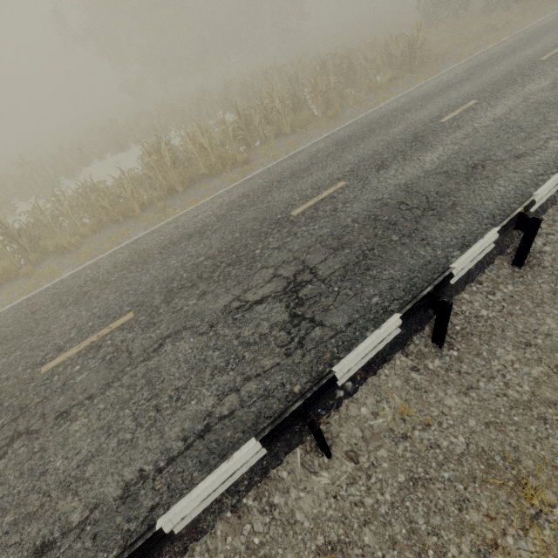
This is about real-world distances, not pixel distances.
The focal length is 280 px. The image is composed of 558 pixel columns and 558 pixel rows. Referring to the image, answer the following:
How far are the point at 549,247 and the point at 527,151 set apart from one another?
10.4ft

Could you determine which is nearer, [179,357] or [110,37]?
[179,357]

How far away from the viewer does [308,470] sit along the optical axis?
10.2 feet

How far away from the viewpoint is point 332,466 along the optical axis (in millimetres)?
3090

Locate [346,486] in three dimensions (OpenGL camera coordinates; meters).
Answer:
(0.71, -2.20, -2.95)

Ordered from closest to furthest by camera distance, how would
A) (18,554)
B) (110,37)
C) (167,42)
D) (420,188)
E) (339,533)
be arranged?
(339,533), (18,554), (420,188), (110,37), (167,42)

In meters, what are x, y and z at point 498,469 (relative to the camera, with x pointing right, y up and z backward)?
(2.16, -1.87, -2.74)

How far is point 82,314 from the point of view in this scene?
599 centimetres

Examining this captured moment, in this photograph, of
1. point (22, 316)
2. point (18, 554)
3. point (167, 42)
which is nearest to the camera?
point (18, 554)

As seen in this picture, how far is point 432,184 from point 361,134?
435 cm

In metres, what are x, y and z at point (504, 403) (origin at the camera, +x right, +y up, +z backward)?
(2.52, -1.39, -3.12)

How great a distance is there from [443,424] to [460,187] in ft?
16.1

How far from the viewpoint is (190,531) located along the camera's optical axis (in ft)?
9.59

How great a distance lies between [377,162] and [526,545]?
295 inches

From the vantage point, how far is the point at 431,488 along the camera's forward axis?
277 cm

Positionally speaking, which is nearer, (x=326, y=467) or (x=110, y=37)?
(x=326, y=467)

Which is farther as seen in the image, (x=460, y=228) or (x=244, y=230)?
(x=244, y=230)

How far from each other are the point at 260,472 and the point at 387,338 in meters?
2.12

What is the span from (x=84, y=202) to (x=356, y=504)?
12.6 meters

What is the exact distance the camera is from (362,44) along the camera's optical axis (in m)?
25.1

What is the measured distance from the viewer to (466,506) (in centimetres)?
262

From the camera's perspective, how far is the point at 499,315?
3877 millimetres
